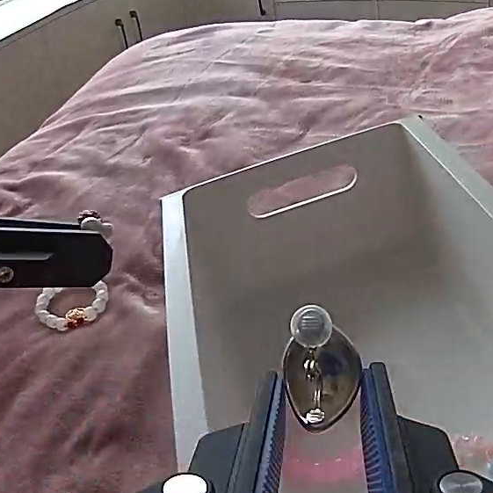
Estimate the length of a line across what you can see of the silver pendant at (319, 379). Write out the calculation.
Real span ≈ 2.8 cm
Endpoints: (311, 432), (330, 316)
Apparent span = √((330 - 311)² + (432 - 316)²) = 118 px
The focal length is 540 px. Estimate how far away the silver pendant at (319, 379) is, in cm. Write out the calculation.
Distance from the camera = focal length × real span / apparent span = 540 × 2.8 / 118 = 12.8 cm
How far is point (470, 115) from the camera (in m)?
0.515
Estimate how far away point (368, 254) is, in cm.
41.2
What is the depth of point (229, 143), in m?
0.558
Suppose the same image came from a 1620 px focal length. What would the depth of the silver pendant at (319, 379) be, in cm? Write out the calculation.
Distance from the camera = focal length × real span / apparent span = 1620 × 2.8 / 118 = 38.4 cm
